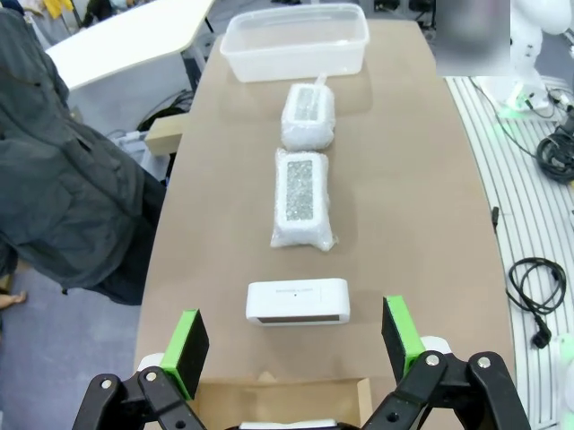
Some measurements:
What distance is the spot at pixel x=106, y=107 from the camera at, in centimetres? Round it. Approximately 234 centimetres.
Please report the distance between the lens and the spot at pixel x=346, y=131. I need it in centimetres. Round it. It's roughly 61 centimetres from the lens.
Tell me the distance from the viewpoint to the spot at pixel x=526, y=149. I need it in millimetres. Roughly 690 millimetres.
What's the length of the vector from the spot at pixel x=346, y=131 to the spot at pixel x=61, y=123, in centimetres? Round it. 56 centimetres
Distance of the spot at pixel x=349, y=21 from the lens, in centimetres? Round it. Roughly 72 centimetres.
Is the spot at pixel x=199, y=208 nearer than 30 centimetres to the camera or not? no
